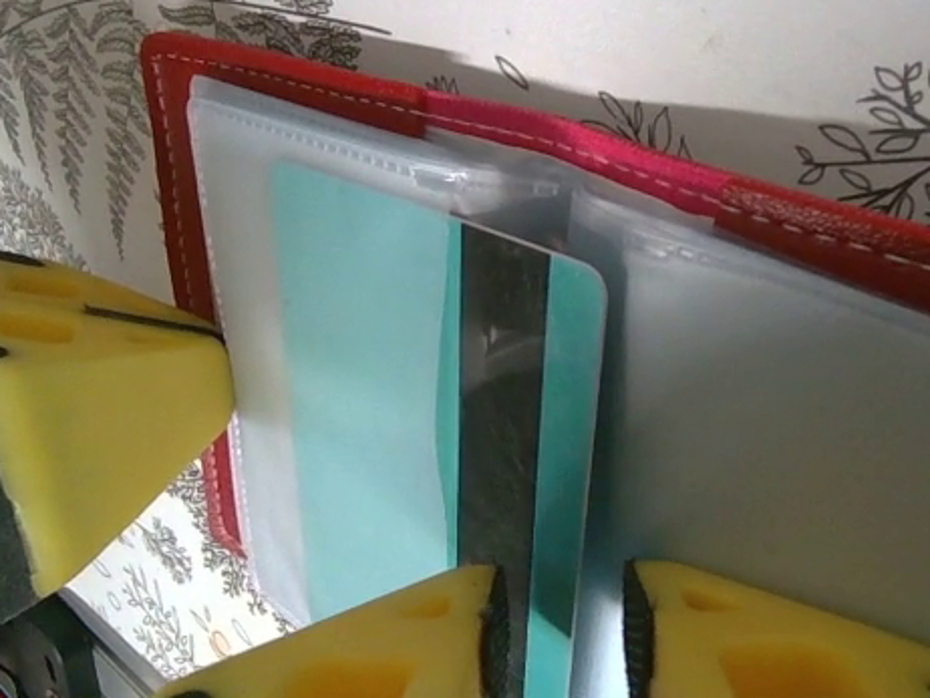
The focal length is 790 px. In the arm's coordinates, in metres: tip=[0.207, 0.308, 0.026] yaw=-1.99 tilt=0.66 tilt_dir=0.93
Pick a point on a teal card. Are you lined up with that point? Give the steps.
Teal card: pixel (361, 381)
Where the gripper would land if lowered straight down: (567, 598)
Offset right in the picture ≈ -0.035 m
Offset up in the picture ≈ 0.019 m
Picture right, in the arm's axes = (cos(yaw), sin(yaw)) = (cos(-1.99), sin(-1.99)) = (-0.407, -0.913)
Picture up, in the arm's axes = (-sin(yaw), cos(yaw)) = (0.913, -0.407)
Move = offset right × picture right + offset up × picture up = -0.035 × (-0.407, -0.913) + 0.019 × (0.913, -0.407) = (0.032, 0.024) m
Goal = tip + move = (0.207, 0.308) + (0.032, 0.024) = (0.239, 0.332) m
Length of the move = √(0.032² + 0.024²) = 0.040 m
Lined up (within 0.02 m)? 0.040 ≥ 0.02, so no
